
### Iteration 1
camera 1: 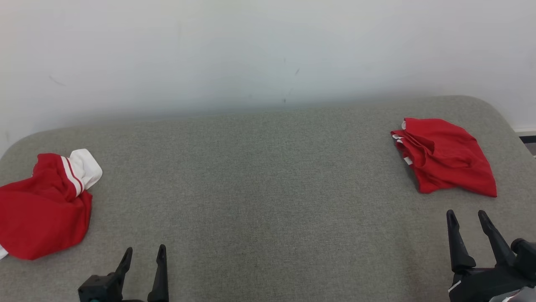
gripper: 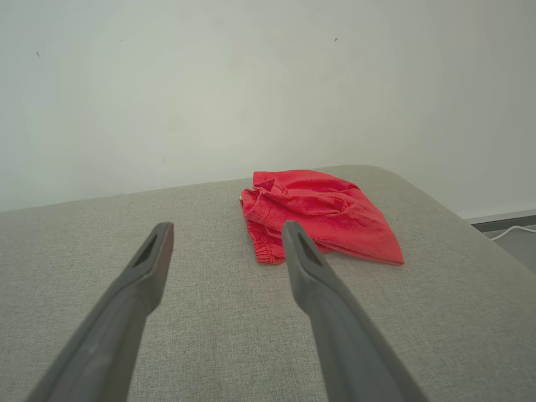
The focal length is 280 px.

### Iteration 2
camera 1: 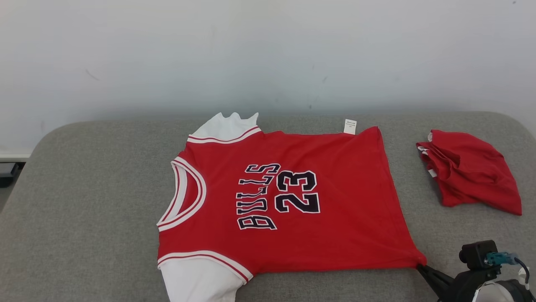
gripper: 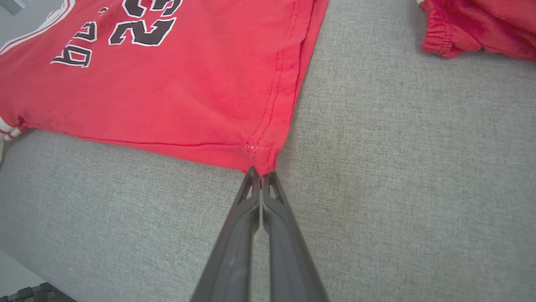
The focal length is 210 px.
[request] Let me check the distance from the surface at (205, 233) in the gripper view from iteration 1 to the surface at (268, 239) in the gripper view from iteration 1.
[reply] 8.6 cm
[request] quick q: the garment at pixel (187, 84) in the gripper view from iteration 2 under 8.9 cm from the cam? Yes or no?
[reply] no
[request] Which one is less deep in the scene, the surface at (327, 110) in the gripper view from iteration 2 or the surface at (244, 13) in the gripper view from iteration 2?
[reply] the surface at (327, 110) in the gripper view from iteration 2
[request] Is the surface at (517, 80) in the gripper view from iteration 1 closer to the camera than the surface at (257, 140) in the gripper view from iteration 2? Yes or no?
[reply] no
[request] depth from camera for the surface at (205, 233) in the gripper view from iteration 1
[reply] 32.2 cm
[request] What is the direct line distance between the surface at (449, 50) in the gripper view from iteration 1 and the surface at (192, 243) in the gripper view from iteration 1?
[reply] 64.3 cm
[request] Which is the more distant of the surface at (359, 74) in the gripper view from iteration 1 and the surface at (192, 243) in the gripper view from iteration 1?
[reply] the surface at (359, 74) in the gripper view from iteration 1
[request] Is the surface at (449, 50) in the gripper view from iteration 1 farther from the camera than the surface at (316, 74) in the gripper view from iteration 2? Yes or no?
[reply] yes
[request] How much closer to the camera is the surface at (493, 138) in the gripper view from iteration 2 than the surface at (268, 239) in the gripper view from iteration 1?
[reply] 16.3 cm
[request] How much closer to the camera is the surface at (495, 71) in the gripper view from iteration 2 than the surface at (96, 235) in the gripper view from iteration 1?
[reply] 18.9 cm
